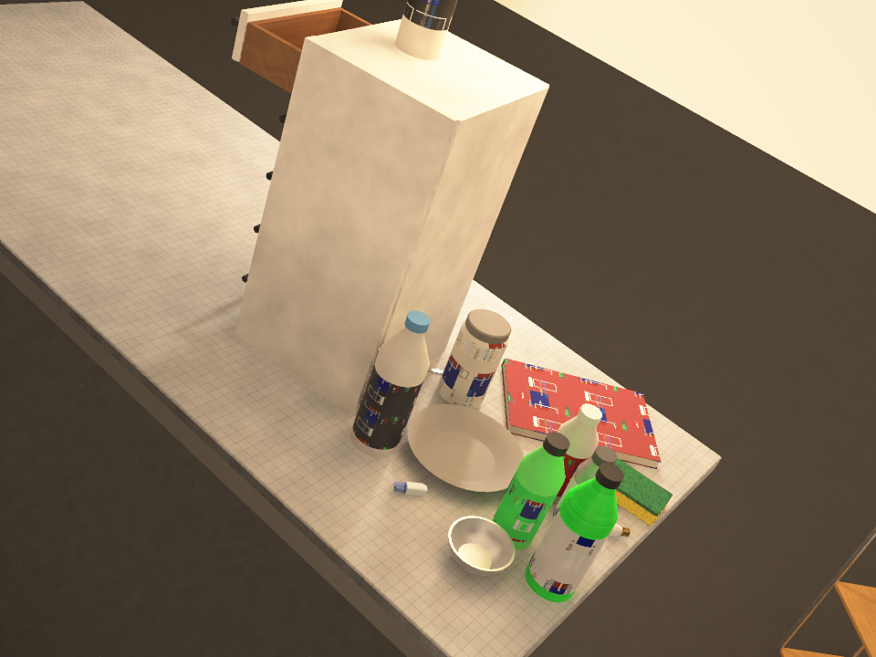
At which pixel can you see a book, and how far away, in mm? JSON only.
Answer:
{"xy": [561, 401], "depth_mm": 1506}

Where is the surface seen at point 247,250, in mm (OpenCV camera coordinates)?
(-315, -129, 1601)

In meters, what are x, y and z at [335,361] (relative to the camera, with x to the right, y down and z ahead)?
(-0.141, 0.046, 1.330)

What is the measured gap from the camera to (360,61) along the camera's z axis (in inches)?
45.55

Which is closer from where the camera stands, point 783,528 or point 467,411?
point 467,411

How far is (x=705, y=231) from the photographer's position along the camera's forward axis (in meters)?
4.374

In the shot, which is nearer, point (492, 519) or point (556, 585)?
point (556, 585)

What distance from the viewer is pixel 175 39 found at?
4262 millimetres

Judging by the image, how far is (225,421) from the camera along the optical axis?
1.266 metres

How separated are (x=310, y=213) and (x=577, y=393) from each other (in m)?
0.539

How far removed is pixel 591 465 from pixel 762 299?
117.32 inches

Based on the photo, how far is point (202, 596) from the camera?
1.012m

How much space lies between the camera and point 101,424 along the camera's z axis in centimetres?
103.6

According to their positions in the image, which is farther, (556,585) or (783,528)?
(783,528)

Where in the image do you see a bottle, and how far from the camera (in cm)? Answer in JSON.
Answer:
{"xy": [392, 389], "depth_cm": 123.1}

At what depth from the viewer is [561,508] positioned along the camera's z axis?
3.749 feet

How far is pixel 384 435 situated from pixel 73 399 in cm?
39.9

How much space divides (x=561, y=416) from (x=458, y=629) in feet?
1.477

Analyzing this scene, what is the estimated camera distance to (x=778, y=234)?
460.8 cm
